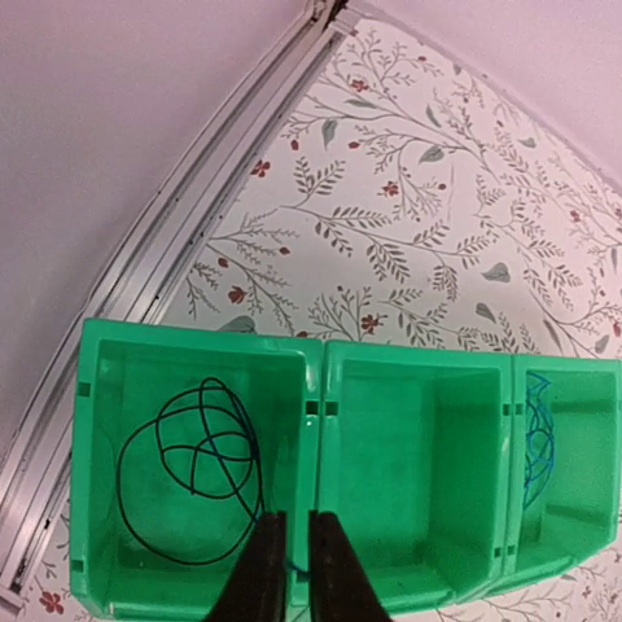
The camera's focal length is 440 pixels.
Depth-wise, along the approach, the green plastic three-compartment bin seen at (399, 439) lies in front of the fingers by 6.6 inches.
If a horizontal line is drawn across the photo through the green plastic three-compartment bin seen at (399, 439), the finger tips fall below it.
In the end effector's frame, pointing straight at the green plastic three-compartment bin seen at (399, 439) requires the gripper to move down.
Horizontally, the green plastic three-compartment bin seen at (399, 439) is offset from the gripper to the right.
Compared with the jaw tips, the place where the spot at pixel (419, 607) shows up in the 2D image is lower.
